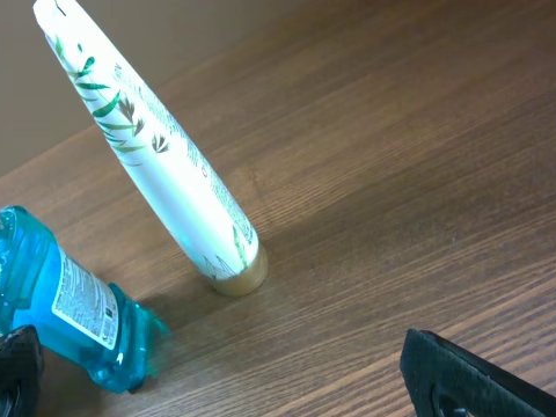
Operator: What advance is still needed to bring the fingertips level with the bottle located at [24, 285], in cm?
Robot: 8.1 cm
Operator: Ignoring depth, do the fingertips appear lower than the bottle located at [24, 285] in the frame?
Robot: Yes
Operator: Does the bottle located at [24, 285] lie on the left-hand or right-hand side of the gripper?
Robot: Left
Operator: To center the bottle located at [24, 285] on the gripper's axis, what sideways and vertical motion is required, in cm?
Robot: Left by 10.4 cm; down by 4.2 cm
